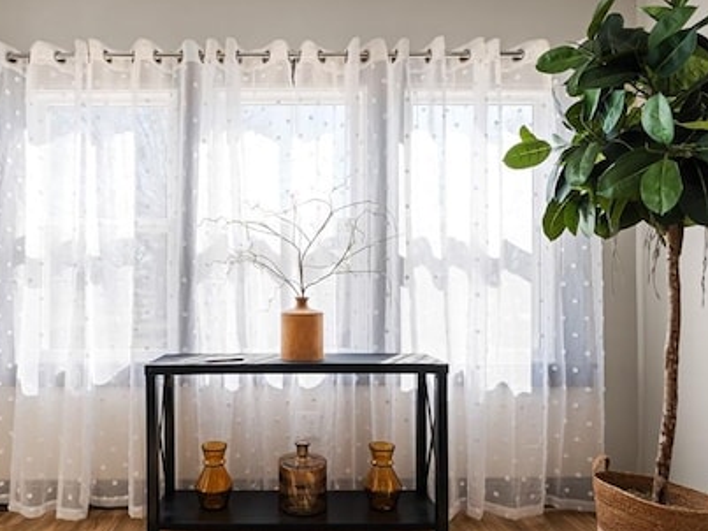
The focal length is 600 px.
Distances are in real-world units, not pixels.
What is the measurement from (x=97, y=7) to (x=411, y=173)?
61.4 inches

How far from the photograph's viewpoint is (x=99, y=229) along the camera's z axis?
2.41 m

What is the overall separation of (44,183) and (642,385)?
2.74 meters

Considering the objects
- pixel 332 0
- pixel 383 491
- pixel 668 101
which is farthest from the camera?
pixel 332 0

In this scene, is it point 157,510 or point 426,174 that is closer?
point 157,510

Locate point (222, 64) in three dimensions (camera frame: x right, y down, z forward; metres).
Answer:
(-0.57, -0.86, 2.54)

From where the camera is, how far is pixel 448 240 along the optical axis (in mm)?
2594

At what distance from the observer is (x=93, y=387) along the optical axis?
7.87 ft

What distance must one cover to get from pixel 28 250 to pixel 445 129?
1.82 metres

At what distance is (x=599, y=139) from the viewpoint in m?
1.99

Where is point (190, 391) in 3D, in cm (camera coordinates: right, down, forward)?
(-70, 54, 249)

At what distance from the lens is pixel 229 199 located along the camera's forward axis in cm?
249

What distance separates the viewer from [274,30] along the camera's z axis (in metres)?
2.66

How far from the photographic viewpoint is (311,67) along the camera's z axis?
256cm

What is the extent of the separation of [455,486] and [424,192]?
125 centimetres

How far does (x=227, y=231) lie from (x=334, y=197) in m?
0.47

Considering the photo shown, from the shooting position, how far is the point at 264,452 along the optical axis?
2490 mm

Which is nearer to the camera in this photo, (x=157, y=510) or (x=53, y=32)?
(x=157, y=510)

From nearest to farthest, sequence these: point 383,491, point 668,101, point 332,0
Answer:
point 668,101 → point 383,491 → point 332,0

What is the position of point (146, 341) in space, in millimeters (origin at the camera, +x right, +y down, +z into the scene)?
(-879, 323, 2450)

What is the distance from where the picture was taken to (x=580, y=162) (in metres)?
1.98

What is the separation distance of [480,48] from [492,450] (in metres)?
1.70
